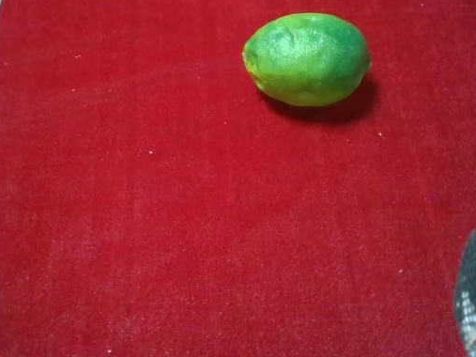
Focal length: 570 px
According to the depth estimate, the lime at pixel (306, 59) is 0.357 m from the camera.
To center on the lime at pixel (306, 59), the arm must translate right.
